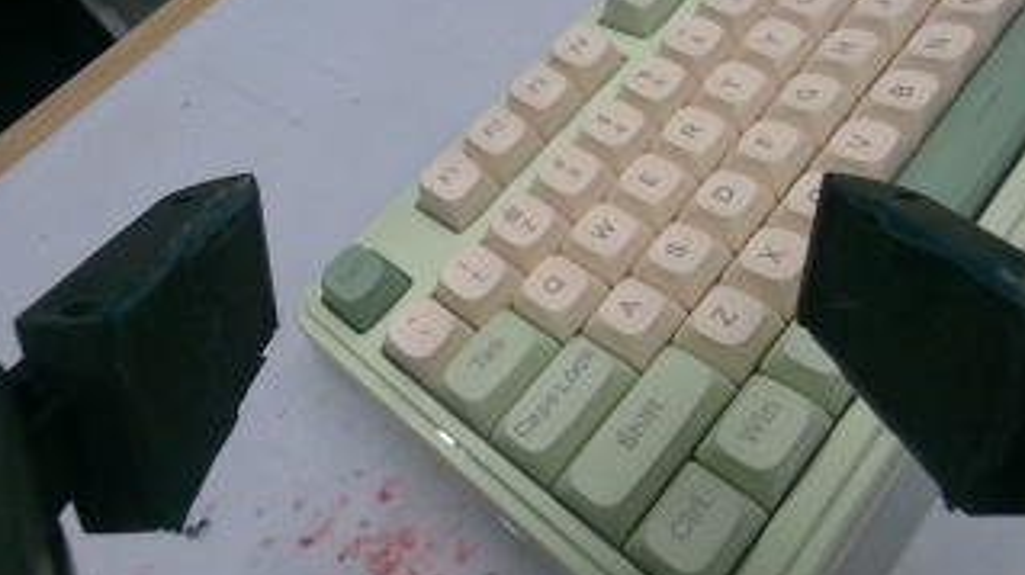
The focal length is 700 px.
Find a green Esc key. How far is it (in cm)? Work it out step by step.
Location: (367, 284)
Endpoints: (334, 259), (384, 309)
Size in pixels = sqrt((384 - 334)**2 + (309 - 259)**2) = 71 px
Actual size ~ 1.9 cm
Depth = focal length * actual size / size in pixels = 700 * 1.9 / 71 = 18.7 cm
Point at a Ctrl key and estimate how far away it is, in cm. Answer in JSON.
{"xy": [698, 531], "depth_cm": 12.8}
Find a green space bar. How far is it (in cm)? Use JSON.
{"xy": [962, 162], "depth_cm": 15.5}
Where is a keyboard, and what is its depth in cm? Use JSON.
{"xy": [901, 27], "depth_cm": 18.4}
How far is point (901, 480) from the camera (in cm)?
14.7
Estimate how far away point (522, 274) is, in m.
0.18
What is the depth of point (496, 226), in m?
0.18
